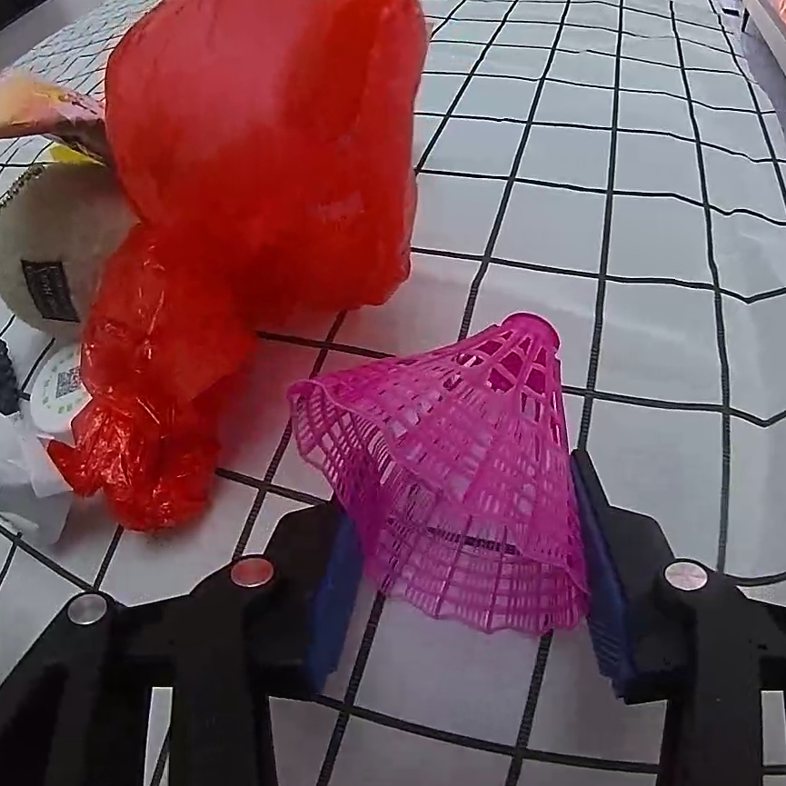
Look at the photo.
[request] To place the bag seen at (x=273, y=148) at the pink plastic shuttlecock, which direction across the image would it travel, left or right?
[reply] right
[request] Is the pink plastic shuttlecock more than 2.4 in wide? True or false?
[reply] false
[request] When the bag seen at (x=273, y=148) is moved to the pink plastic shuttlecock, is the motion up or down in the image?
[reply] down
